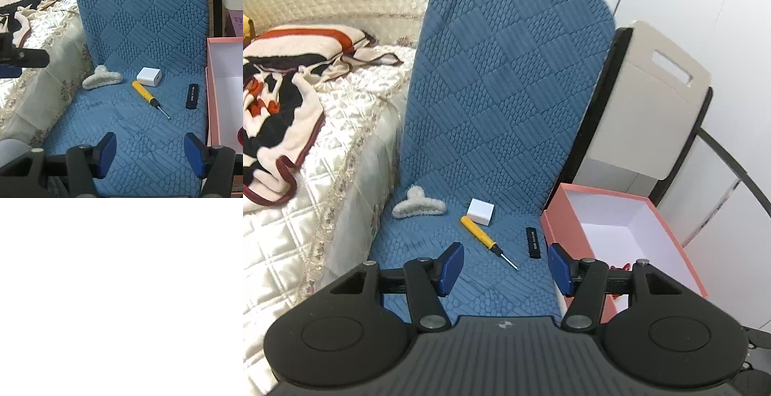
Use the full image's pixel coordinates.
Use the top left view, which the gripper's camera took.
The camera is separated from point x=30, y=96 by 18 inches.
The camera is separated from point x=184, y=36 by 20 inches.
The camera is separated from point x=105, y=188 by 15 inches.
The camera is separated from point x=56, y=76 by 21 inches.
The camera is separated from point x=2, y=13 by 40 inches.
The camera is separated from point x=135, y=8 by 20 inches.
